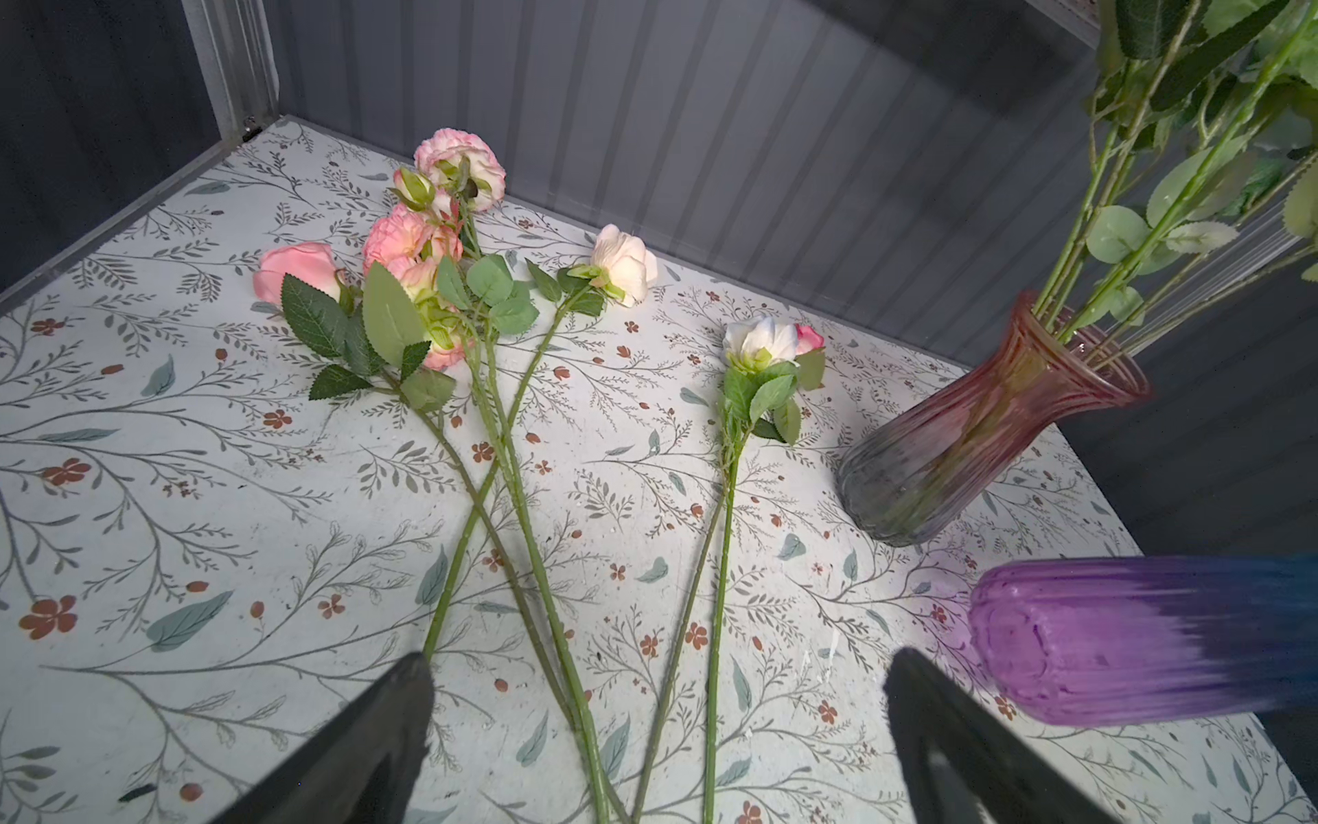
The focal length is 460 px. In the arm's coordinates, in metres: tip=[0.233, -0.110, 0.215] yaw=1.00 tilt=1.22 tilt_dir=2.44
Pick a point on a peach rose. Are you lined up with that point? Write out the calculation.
Peach rose: pixel (304, 261)
Spot straight below the gripper: (516, 790)
Offset right in the picture ≈ -0.209 m
Offset up in the picture ≈ 0.272 m
Picture right, in the arm's axes = (cos(yaw), sin(yaw)) = (cos(1.00), sin(1.00)) = (0.540, 0.841)
Picture up, in the arm's axes = (-sin(yaw), cos(yaw)) = (-0.841, 0.540)
Move = offset right × picture right + offset up × picture up = -0.209 × (0.540, 0.841) + 0.272 × (-0.841, 0.540) = (-0.342, -0.029) m
Goal = tip + move = (0.233, -0.110) + (-0.342, -0.029) = (-0.109, -0.139) m
Length of the move = √((-0.342)² + (-0.029)²) = 0.343 m
Lined up (within 0.02 m)? 0.343 ≥ 0.02, so no
